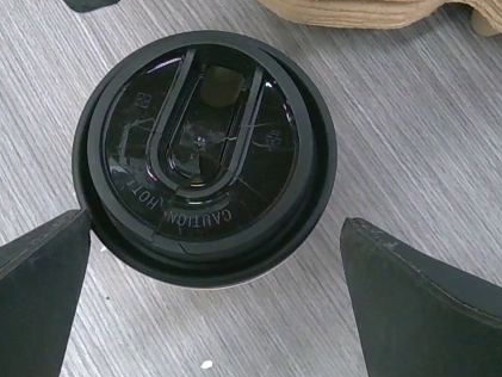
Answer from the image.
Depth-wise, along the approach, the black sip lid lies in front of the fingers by 19 millimetres.
